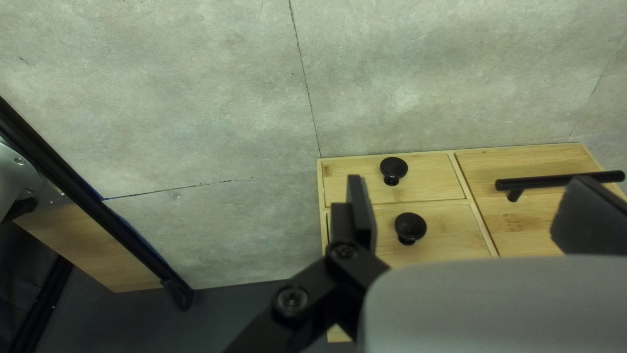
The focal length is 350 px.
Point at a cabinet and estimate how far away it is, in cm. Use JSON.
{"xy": [522, 163], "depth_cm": 41.5}
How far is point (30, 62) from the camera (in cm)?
32.6
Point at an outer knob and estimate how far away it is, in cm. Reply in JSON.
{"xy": [393, 168], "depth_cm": 38.5}
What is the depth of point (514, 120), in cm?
40.6
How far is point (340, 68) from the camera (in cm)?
34.5
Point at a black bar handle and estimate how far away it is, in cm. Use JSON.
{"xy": [555, 180], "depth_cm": 35.1}
